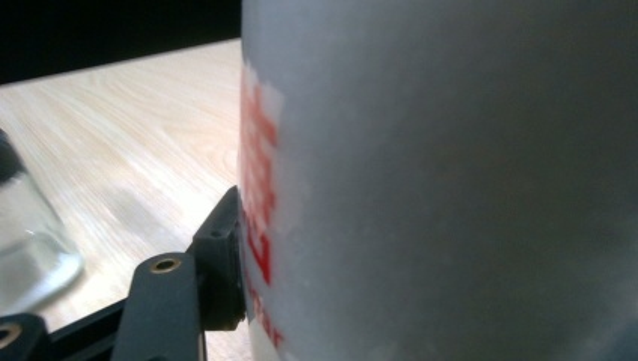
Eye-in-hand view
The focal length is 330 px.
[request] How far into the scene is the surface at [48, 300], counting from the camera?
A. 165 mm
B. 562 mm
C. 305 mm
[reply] A
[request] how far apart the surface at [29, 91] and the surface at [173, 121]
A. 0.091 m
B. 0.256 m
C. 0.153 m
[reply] B
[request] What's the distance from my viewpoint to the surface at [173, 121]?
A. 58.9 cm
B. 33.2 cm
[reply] B
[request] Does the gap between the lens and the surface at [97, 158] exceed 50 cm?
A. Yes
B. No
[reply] B
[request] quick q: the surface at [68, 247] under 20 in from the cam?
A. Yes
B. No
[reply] A
